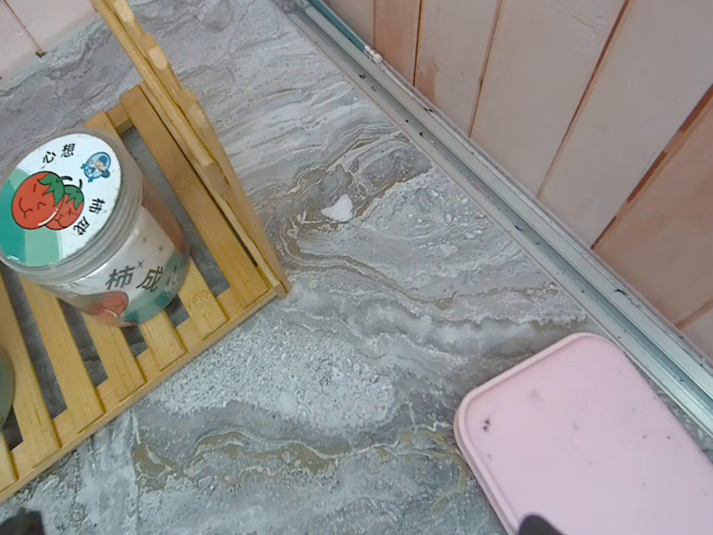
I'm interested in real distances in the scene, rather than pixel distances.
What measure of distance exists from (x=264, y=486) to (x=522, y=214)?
0.819 ft

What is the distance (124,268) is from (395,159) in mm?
200

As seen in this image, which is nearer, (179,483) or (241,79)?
(179,483)

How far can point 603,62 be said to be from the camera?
0.29 metres

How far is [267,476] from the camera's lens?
11.43 inches

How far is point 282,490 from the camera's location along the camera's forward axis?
0.29 m

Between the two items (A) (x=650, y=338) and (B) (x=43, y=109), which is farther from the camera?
(B) (x=43, y=109)

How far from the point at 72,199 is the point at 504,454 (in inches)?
9.87

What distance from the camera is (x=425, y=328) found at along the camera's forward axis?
1.038 feet

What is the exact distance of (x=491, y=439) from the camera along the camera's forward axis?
26.4 centimetres

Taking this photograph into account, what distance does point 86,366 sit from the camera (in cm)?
30.6

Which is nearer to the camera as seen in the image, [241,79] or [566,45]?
[566,45]

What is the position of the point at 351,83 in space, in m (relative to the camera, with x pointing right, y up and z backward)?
(-0.007, 0.136, -0.397)

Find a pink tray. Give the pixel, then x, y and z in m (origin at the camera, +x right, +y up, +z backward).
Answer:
(675, 511), at (0.138, -0.101, -0.250)

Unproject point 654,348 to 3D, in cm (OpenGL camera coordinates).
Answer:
(17.7, -4.6, -34.0)

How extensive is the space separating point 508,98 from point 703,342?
183 millimetres

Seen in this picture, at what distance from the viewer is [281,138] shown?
1.255 ft

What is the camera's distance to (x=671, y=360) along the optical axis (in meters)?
0.34
